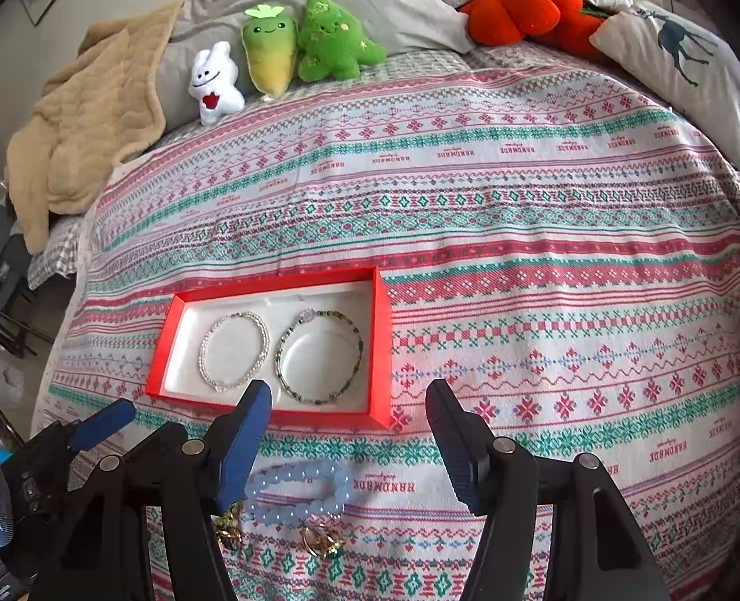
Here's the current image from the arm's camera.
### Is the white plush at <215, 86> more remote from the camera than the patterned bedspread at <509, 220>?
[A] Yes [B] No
[A]

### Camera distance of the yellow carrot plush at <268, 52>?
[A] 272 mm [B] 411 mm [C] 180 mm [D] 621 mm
[B]

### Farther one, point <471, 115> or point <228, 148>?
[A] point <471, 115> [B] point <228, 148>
[B]

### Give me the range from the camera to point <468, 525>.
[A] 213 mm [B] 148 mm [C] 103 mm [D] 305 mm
[B]

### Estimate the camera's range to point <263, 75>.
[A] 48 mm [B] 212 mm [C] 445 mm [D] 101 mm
[C]

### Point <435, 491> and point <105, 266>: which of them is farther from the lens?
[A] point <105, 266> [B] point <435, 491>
[A]

